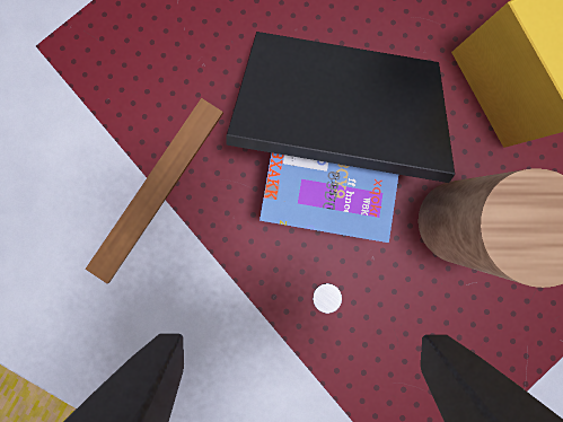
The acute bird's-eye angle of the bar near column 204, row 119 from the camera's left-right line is 57 deg.
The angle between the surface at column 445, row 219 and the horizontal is 90 deg.
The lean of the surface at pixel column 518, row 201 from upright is 90 deg.
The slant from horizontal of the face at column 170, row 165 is 0 deg.
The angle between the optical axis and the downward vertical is 1 deg.
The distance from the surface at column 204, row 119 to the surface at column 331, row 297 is 14.1 centimeters.
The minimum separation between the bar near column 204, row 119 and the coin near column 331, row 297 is 11.3 centimeters.
